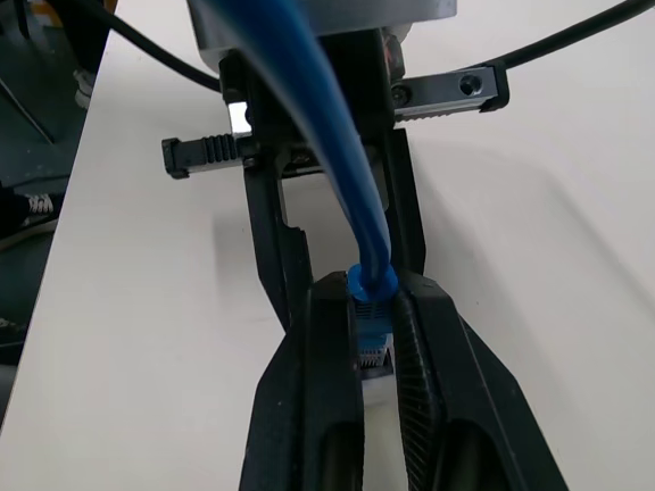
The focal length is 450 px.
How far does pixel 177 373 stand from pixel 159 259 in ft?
0.160

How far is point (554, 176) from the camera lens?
204 mm

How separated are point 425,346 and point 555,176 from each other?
0.167 metres

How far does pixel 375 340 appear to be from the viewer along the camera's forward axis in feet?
0.338

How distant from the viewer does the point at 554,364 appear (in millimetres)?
150

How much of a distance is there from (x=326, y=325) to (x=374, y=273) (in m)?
0.016

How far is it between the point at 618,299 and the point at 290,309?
0.126 meters

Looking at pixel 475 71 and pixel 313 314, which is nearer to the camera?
pixel 313 314

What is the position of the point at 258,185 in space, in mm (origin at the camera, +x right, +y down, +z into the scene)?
(-20, -17, 129)

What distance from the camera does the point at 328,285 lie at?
0.272 ft

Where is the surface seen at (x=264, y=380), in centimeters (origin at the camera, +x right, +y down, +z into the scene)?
(-0.9, 2.0, 6.7)

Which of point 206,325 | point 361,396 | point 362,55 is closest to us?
point 361,396

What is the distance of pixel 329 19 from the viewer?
0.270 feet

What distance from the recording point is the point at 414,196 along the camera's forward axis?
12.9cm

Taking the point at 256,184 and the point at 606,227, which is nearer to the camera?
the point at 256,184

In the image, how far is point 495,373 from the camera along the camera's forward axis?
6.6 centimetres

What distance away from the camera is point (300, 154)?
13.2cm
